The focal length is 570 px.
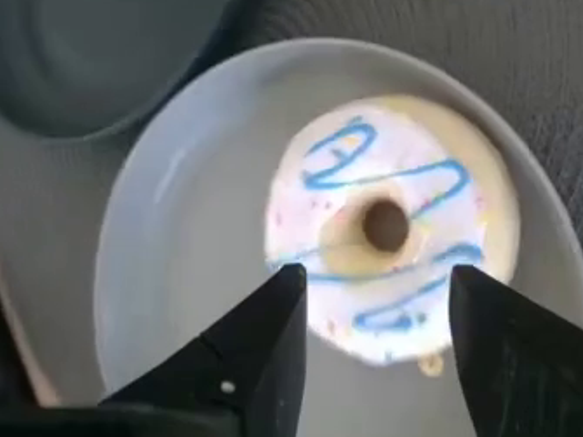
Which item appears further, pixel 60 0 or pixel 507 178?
pixel 60 0

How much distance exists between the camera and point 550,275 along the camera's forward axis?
0.165 metres

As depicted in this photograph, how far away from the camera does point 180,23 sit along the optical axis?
24.8cm

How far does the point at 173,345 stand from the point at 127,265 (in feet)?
0.134

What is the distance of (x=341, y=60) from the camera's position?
0.195 metres

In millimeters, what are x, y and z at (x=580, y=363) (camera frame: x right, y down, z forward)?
(35, 17, 66)

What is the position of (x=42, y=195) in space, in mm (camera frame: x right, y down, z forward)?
(-132, -12, 310)

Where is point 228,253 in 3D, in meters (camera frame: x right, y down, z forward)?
(-0.026, 0.015, 0.242)

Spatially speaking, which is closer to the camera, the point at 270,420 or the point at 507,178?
the point at 270,420

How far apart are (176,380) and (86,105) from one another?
0.239 meters

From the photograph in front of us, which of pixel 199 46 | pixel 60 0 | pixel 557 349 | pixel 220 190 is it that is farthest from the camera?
pixel 60 0

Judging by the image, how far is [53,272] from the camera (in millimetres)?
305

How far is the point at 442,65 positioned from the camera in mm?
194

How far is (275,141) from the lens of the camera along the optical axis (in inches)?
8.92

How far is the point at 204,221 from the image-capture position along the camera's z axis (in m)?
0.248

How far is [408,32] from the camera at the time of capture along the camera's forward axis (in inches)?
7.89

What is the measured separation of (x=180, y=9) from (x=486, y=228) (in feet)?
0.550

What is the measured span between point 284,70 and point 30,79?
0.157 metres

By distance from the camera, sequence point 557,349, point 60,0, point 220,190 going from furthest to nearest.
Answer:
point 60,0, point 220,190, point 557,349

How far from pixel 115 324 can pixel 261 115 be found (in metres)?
0.112

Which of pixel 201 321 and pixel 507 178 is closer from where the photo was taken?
pixel 507 178

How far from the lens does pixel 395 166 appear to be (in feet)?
0.552

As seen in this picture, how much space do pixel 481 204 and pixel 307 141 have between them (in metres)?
0.059
